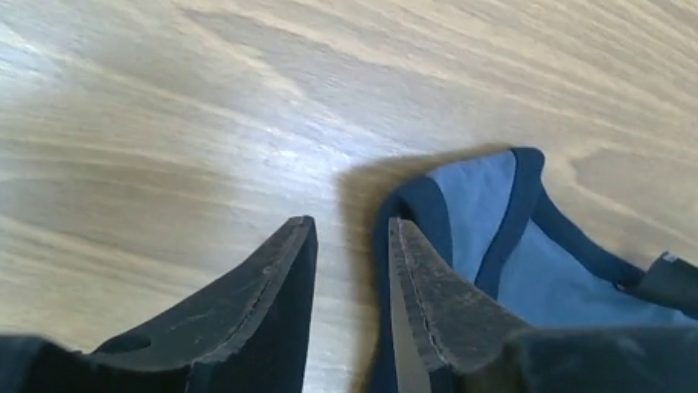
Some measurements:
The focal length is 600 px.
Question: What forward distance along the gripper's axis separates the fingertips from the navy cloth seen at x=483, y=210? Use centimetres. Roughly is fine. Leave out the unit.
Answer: 6

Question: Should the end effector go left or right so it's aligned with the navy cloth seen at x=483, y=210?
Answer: right

